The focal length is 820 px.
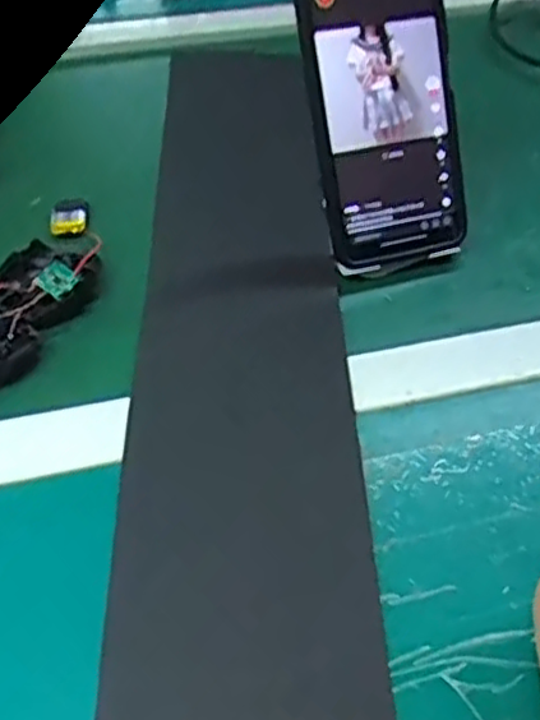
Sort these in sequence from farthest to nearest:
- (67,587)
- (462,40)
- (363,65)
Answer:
(462,40) → (363,65) → (67,587)

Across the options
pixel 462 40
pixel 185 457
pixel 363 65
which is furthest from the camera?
pixel 462 40

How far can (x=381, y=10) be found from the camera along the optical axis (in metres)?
0.444

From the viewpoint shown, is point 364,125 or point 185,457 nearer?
point 185,457

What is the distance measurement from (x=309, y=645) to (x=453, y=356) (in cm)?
16.6

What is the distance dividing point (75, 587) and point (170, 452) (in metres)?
0.075

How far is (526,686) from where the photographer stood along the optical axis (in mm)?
297

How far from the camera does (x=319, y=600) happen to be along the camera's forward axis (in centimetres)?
32.5

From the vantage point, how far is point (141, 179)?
21.56 inches

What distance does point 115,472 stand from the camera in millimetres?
373

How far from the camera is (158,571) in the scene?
0.329 m

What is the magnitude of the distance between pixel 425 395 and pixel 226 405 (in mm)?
97

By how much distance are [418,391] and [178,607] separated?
0.157m

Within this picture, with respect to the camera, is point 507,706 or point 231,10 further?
point 231,10

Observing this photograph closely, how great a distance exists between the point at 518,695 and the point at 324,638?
75 millimetres

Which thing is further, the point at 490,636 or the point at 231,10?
the point at 231,10

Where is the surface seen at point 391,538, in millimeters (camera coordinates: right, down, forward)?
(52, 76, 346)

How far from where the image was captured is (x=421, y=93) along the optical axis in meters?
0.461

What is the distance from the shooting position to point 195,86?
63.7cm

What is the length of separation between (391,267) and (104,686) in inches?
10.97

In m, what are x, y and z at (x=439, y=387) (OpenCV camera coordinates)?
(0.084, 0.014, 0.400)

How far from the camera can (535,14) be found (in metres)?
0.727

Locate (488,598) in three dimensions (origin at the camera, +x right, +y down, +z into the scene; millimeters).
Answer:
(89, 97, 326)
